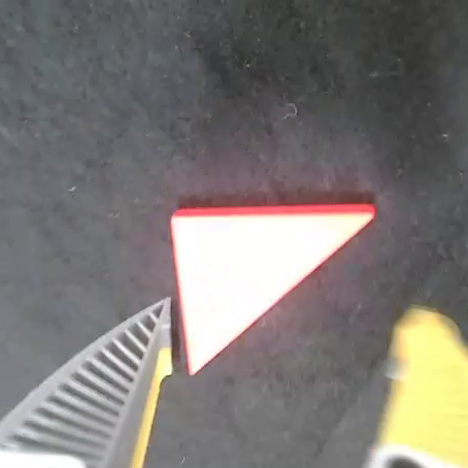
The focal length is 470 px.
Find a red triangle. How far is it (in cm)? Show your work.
Location: (243, 263)
Edges: (210, 208), (284, 294)
Apparent size = √((284 − 210)² + (294 − 208)²) = 113 px
Real size ≈ 4.2 cm
Depth = focal length × real size ÷ apparent size = 470 × 4.2 ÷ 113 = 17.5 cm
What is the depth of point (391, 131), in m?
0.153
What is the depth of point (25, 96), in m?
0.175
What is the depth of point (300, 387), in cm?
19.8
